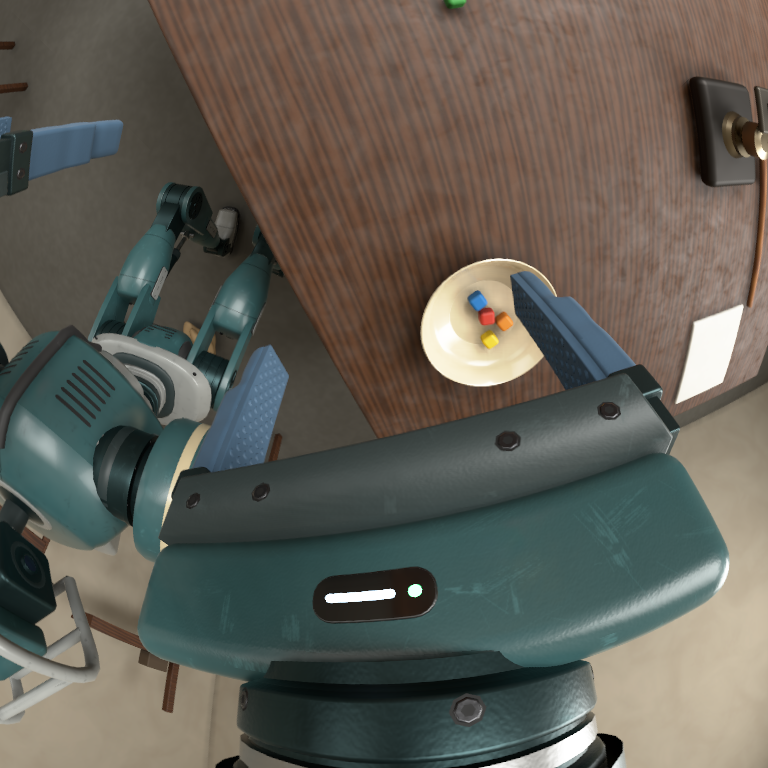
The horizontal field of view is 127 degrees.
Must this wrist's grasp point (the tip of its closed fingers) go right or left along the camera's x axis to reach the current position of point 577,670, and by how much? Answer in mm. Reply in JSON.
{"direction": "right", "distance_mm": 23}

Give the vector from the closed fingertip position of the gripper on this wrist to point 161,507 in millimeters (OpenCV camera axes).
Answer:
(-212, 141, 113)

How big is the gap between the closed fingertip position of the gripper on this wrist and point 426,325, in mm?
410

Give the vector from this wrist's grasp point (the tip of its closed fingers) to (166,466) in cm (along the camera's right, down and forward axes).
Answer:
(-21.2, 10.4, 12.9)

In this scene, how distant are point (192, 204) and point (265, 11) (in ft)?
1.774

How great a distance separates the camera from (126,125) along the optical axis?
803 millimetres

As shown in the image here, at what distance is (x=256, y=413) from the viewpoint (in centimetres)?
12.7

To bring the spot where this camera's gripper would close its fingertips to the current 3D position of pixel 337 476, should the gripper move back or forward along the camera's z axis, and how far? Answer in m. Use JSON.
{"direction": "back", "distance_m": 0.086}

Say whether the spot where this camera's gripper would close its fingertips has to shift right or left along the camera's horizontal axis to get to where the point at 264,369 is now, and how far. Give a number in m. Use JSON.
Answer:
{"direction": "left", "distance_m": 0.055}

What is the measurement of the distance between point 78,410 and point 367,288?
1.490 ft

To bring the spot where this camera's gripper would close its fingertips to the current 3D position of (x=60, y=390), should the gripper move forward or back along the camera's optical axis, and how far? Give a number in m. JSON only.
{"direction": "forward", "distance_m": 0.107}

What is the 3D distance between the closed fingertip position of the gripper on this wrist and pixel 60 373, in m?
0.380

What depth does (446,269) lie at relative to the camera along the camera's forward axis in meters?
0.534

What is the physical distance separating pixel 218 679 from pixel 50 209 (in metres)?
3.244

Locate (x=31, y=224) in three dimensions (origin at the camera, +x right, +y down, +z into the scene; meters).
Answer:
(-1.771, -0.801, 0.943)

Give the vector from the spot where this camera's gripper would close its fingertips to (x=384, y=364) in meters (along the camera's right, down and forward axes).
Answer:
(-0.002, -0.011, 0.500)

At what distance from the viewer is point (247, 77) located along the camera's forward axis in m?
0.324

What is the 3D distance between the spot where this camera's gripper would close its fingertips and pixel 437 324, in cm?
44.4

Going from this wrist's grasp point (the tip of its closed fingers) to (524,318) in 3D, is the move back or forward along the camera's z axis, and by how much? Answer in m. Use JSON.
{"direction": "back", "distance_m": 0.018}

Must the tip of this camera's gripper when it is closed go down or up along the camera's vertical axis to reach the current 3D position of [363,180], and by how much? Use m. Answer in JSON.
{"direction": "up", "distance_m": 0.270}
